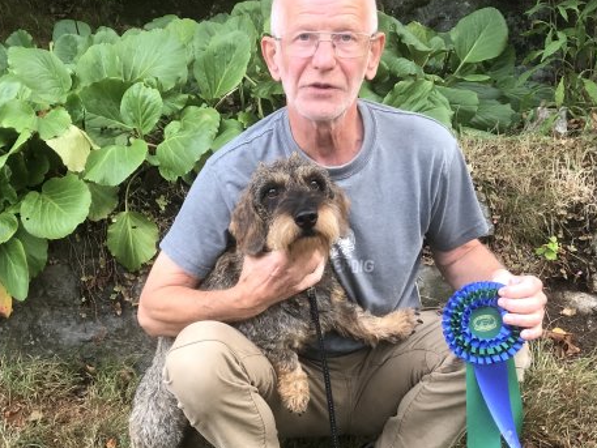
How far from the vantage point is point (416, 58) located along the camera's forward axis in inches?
194

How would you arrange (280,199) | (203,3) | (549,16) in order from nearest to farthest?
(280,199) → (549,16) → (203,3)

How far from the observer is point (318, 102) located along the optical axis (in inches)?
103

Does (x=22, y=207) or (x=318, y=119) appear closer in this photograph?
(x=318, y=119)

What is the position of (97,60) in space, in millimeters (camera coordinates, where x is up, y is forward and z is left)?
(986, 4170, 1220)

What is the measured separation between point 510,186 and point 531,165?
19 centimetres

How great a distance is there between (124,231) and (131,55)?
1.11 metres

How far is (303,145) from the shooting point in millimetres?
2775

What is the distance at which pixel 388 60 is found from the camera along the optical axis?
4676 mm

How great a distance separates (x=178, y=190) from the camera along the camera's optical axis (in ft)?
13.8

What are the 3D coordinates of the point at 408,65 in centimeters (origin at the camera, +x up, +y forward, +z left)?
(103, 465, -71)

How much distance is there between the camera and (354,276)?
2.91 meters

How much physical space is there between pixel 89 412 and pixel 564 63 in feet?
13.3

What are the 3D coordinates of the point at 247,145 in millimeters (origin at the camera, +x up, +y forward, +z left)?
(315, 2807, 208)

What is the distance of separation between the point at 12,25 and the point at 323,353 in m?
7.05

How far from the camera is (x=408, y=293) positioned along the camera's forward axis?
305cm

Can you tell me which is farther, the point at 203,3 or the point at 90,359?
the point at 203,3

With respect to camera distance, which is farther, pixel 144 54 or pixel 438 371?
pixel 144 54

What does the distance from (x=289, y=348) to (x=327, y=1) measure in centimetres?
133

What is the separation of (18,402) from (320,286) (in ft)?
6.70

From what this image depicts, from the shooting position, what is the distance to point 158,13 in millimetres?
8532

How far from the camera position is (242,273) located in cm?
263

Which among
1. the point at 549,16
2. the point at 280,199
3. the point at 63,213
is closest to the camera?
the point at 280,199
